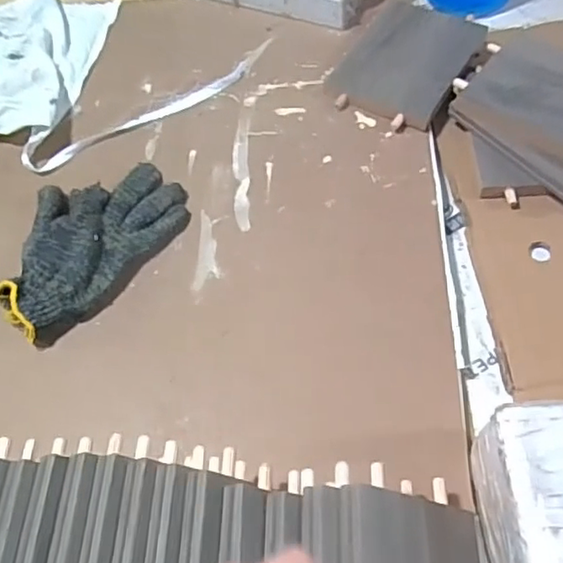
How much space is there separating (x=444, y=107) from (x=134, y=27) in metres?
0.383

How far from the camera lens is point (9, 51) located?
26.85 inches

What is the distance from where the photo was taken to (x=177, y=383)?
48.2 centimetres

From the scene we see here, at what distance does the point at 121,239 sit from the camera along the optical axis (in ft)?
1.782

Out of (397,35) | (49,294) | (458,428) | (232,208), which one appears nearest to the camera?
(458,428)

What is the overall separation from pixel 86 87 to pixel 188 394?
38.8cm

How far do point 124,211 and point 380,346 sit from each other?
0.870ft

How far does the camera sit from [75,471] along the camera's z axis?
35.3cm

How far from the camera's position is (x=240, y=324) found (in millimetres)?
504

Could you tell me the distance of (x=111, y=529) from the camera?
33.5cm

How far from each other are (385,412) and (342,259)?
14.4 centimetres

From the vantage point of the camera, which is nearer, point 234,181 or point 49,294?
point 49,294

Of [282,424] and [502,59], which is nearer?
[282,424]

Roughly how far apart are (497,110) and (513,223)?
112 millimetres

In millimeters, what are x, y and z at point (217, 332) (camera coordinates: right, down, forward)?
(-53, 42, 500)

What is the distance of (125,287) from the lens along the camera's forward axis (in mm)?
532

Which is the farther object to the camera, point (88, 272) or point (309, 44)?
point (309, 44)

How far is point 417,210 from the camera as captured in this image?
0.554 meters

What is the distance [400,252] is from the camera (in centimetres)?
53.7

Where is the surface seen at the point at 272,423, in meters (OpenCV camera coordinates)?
(-0.007, 0.108, 0.460)

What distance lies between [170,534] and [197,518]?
17 millimetres

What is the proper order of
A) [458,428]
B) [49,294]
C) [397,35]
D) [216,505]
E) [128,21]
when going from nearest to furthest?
1. [216,505]
2. [458,428]
3. [49,294]
4. [397,35]
5. [128,21]

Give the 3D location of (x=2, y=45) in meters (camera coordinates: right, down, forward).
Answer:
(-0.321, -0.271, 0.690)
